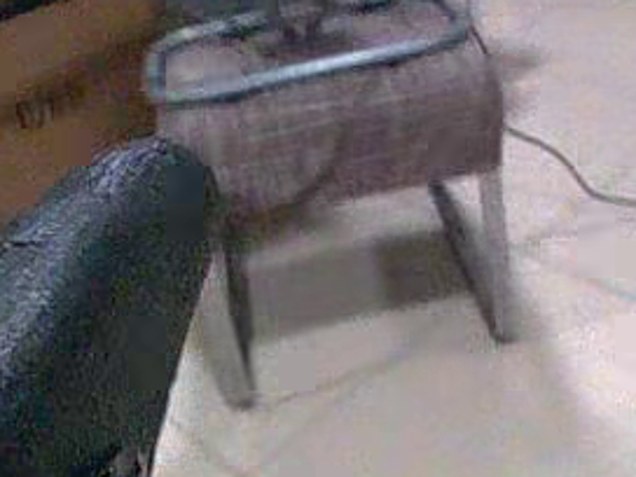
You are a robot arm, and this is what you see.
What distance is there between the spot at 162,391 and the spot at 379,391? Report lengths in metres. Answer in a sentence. The actual distance between the spot at 162,391 and the spot at 379,391 is close to 1.19 metres.
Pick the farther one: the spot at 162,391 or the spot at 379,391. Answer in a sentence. Of the spot at 162,391 and the spot at 379,391, the camera is farther from the spot at 379,391.
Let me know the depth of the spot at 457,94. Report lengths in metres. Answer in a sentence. The camera's distance to the spot at 457,94 comes out to 1.05 metres.
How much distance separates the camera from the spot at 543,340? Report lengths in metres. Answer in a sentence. Measured from the camera, the spot at 543,340 is 1.27 metres away.
